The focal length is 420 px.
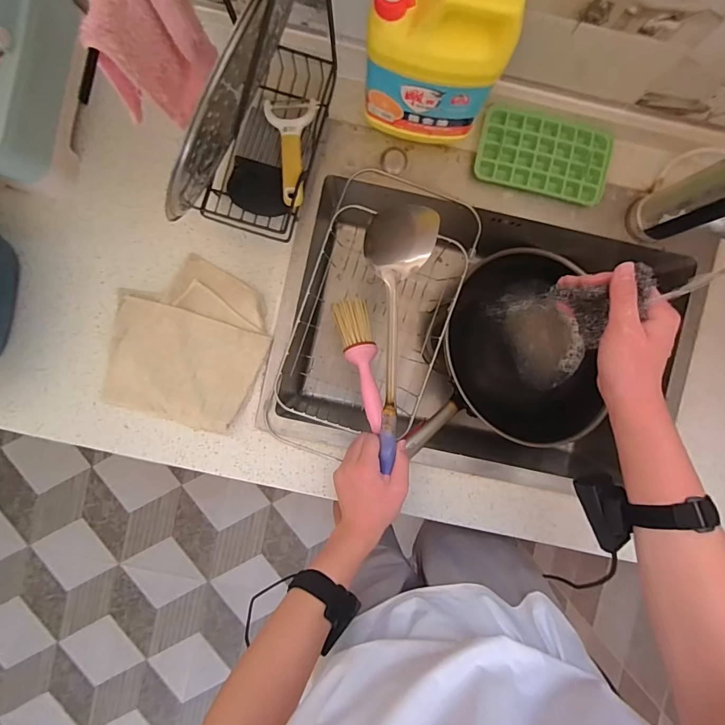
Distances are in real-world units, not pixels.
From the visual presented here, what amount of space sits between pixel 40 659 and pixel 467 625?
174.1 cm

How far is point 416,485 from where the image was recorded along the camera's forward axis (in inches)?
23.97

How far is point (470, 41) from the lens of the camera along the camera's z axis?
0.406m

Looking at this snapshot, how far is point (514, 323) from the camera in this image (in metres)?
0.755

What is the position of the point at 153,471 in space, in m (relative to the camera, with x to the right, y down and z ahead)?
(-0.681, 0.354, 1.378)

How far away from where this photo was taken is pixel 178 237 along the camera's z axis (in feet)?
1.937

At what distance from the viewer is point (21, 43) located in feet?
1.474

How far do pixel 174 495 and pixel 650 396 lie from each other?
1.411 m

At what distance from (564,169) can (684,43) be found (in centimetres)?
16.6

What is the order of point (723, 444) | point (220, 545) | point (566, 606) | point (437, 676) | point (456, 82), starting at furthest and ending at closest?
point (220, 545)
point (566, 606)
point (723, 444)
point (456, 82)
point (437, 676)

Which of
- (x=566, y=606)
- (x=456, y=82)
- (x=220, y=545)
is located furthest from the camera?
(x=220, y=545)

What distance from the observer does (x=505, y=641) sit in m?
0.384

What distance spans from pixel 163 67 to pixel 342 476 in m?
0.463

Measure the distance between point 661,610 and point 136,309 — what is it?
667 mm

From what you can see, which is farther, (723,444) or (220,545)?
(220,545)

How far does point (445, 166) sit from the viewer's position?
59.3 cm

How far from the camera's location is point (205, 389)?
1.908ft

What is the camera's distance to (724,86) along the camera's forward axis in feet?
1.586

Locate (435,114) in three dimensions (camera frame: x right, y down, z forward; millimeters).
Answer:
(87, -295, 503)

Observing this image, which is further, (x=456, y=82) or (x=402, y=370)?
(x=402, y=370)

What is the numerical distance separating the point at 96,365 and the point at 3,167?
0.257 meters

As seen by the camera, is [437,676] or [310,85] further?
[310,85]

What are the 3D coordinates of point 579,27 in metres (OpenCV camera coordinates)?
(0.229, -0.353, 0.445)
